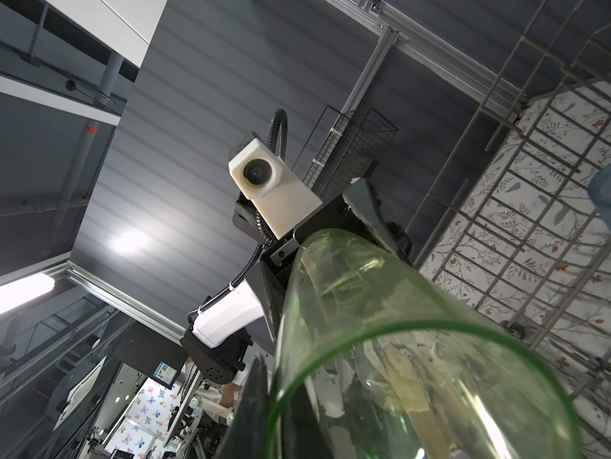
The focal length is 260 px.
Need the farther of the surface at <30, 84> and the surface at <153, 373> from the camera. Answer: The surface at <30, 84> is further.
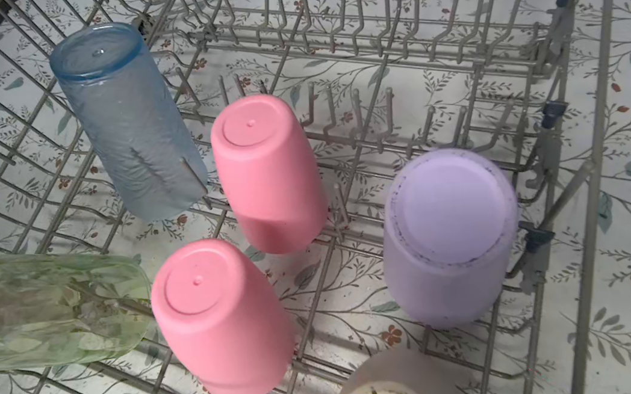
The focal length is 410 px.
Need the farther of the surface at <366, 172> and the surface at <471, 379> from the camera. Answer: The surface at <366, 172> is further.
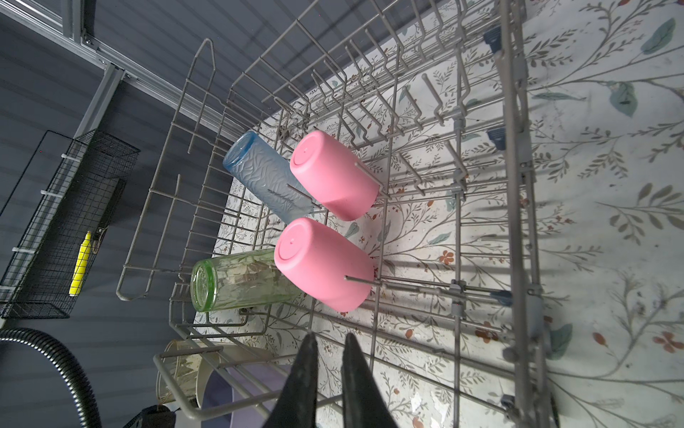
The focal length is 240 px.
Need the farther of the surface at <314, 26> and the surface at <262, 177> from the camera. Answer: The surface at <314, 26> is further.
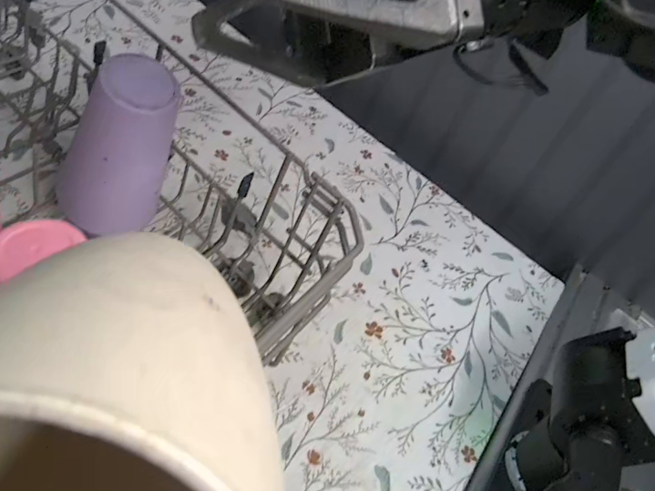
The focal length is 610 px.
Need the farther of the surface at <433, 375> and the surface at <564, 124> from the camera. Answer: The surface at <564, 124> is further.
